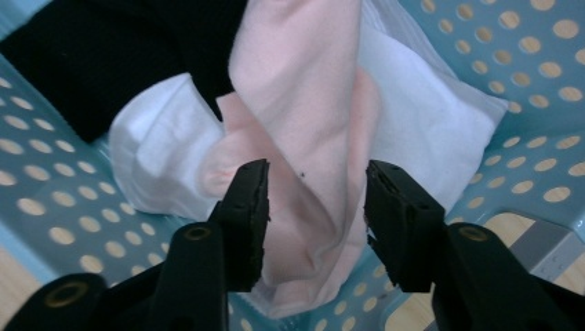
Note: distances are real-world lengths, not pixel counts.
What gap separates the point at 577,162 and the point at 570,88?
3.5 centimetres

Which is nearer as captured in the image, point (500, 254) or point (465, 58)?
point (500, 254)

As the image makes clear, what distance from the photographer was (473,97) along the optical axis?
0.168 m

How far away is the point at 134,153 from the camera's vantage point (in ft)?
0.537

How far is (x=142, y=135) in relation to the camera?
6.49 inches

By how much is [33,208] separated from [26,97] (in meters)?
0.085

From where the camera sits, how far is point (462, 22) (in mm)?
154

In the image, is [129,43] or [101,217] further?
[129,43]

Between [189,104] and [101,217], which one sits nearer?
[101,217]

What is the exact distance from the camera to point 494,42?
14.9 centimetres

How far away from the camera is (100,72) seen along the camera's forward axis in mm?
166

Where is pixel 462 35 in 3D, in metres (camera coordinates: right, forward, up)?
(0.091, 0.159, 0.070)

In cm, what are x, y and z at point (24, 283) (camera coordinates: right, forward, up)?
(-15.9, 17.8, -7.0)

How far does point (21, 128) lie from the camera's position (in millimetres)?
136

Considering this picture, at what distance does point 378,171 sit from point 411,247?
1.12 inches

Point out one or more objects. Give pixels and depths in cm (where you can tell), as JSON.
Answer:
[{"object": "black cloth", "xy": [104, 54], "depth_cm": 16.5}, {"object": "pink cloth", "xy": [311, 90]}, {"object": "white cloth", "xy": [428, 117], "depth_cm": 16.3}]

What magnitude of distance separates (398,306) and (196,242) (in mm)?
114

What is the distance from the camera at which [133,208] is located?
6.40 inches
